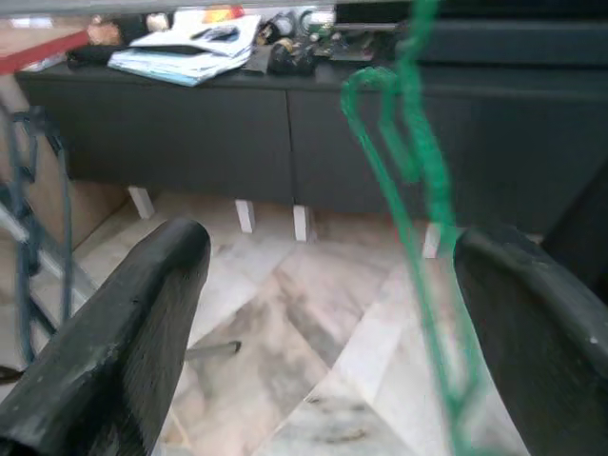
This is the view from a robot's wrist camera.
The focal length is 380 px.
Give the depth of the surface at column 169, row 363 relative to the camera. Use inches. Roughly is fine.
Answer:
3 in.
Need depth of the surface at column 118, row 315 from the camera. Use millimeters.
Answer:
62 mm.
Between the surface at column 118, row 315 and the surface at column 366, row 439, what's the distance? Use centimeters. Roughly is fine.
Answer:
84 cm.
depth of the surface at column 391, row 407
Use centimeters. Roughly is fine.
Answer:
82 cm.
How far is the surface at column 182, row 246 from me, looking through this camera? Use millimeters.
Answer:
87 mm.
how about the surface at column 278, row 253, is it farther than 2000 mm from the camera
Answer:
Nope.
